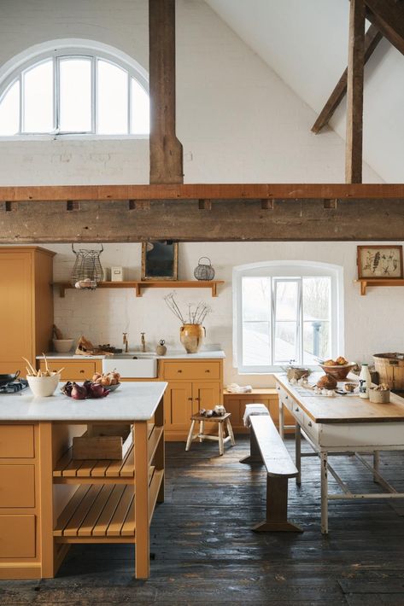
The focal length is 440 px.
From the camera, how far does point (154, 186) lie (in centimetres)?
279

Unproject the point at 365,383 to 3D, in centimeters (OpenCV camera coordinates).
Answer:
(141, 69, 377)

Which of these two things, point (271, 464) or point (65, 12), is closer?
point (271, 464)

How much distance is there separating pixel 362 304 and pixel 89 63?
5.00m

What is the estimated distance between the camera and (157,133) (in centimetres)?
289

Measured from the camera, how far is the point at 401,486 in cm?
397

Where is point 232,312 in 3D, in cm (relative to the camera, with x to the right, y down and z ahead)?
(42, 14, 604)

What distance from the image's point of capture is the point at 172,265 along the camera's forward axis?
19.4ft

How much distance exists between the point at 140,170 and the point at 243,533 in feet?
15.2

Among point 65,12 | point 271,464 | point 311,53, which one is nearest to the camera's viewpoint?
point 271,464

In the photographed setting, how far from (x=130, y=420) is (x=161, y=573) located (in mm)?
1020

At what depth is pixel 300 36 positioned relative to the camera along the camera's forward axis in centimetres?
476

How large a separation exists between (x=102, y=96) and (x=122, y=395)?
4.57 metres

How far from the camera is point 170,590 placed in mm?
2600

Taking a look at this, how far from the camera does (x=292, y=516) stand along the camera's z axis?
3453 millimetres

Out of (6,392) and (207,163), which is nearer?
(6,392)

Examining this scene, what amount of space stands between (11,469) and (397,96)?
15.0ft

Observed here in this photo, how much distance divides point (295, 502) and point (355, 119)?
3060 mm

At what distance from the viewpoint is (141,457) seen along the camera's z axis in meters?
2.69

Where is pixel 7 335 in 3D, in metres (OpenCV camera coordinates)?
(-2.37, 0.39, 5.34)

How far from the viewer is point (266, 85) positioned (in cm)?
596

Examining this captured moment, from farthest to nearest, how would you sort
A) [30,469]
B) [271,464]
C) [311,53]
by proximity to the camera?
1. [311,53]
2. [271,464]
3. [30,469]

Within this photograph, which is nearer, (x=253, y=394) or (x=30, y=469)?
(x=30, y=469)
